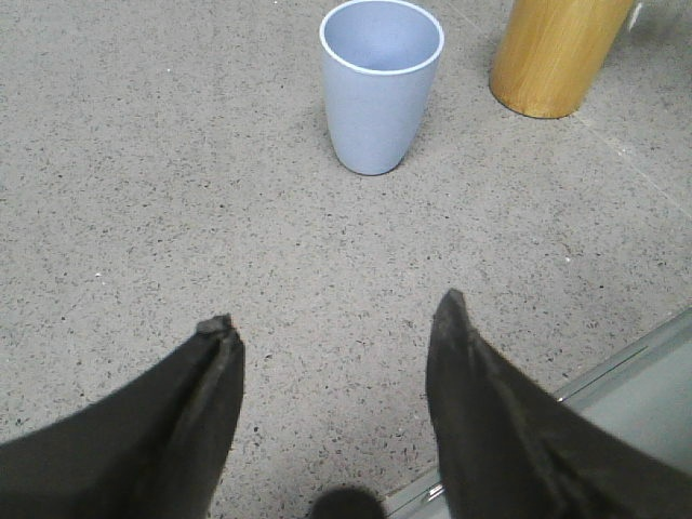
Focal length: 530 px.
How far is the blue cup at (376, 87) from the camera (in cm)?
34.5
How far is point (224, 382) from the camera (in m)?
0.100
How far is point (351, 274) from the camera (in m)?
0.355
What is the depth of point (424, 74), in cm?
32.1
